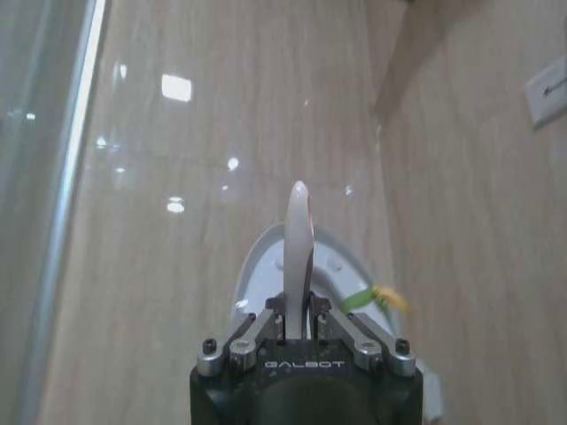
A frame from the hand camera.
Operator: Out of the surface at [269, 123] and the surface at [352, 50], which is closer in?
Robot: surface at [269, 123]
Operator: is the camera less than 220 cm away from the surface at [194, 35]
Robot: Yes
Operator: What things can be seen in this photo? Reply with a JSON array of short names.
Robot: ["robot gripper", "pale handle-like object", "white toilet", "green and yellow object", "glossy beige tiles", "metal strip", "white wall plate"]
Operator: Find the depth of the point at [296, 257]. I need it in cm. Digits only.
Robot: 20
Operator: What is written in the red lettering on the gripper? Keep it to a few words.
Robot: The lettering is whitish, not red; it says GALBOT.
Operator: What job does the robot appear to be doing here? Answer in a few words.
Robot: Probably cleaning a toilet
